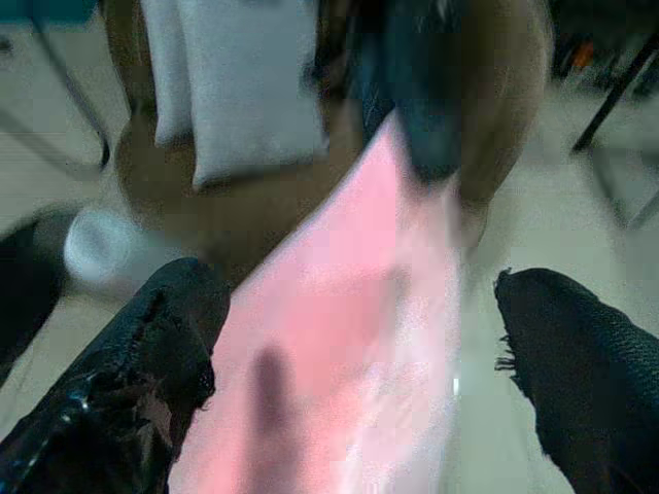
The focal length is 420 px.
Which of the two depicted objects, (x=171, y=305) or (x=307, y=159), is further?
(x=307, y=159)

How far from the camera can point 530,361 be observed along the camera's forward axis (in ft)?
0.273

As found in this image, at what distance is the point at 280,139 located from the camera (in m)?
0.735

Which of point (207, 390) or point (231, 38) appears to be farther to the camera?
point (231, 38)

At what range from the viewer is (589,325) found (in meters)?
0.072

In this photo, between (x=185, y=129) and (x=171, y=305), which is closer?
(x=171, y=305)

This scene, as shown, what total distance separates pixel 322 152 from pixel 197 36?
30.3cm

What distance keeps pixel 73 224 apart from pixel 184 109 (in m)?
0.432

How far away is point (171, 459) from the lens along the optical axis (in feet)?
0.233

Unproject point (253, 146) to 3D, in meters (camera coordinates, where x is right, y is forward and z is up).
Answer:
(-0.126, 0.711, 0.164)

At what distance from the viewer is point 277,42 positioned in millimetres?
654

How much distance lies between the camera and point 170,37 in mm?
708

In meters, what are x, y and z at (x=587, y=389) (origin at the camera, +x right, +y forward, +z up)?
(0.043, 0.069, -0.024)

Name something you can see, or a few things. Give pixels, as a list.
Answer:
- pillow (340, 372)

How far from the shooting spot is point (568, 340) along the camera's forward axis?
0.076 meters

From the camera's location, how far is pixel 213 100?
659 millimetres

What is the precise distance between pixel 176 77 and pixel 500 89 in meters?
0.559

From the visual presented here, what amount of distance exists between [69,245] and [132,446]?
392 mm
